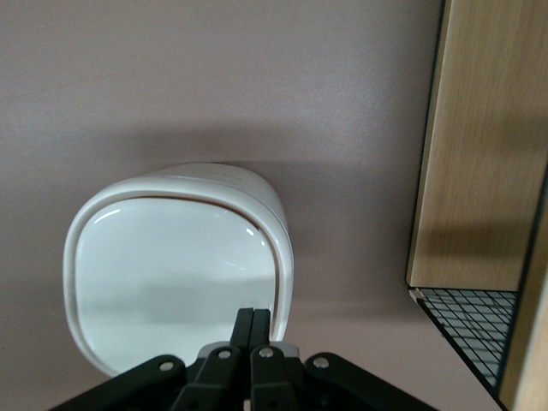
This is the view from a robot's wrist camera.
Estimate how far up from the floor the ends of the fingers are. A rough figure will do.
To bring its tips level with the floor, the hand must descend 17 cm.
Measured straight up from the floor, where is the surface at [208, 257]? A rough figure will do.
Relative to the floor, the height of the surface at [208, 257] is 14 cm.
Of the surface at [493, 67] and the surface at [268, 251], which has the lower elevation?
The one that's lower is the surface at [493, 67].
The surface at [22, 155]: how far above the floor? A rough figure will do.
Relative to the floor, the height of the surface at [22, 155] is 0 cm.
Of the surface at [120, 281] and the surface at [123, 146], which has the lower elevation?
The one that's lower is the surface at [123, 146].
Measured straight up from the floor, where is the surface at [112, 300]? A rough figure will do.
Relative to the floor, the height of the surface at [112, 300] is 14 cm.
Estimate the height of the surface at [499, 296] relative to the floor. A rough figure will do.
Relative to the floor, the height of the surface at [499, 296] is 2 cm.
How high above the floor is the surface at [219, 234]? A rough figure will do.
Measured up from the floor, the surface at [219, 234] is at 14 cm.
